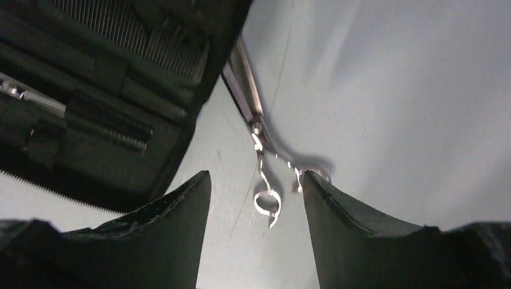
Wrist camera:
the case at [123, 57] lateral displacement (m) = 0.078 to the left
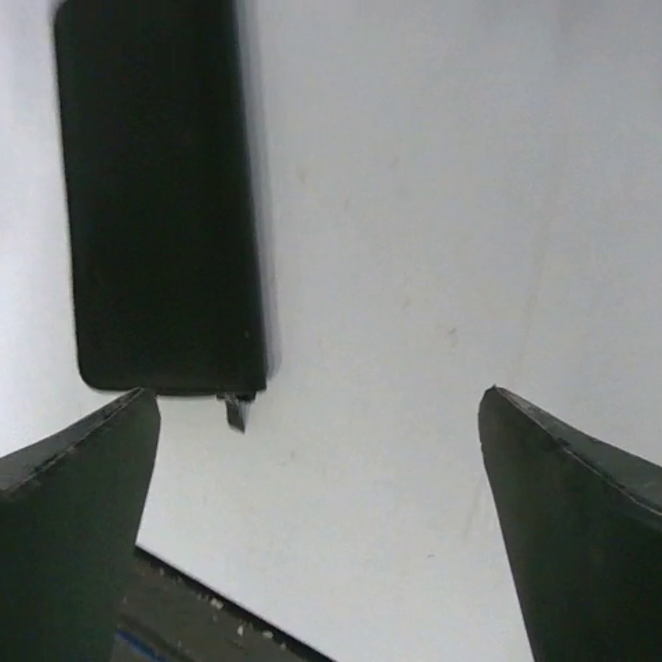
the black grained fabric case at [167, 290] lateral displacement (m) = 0.085 to the left
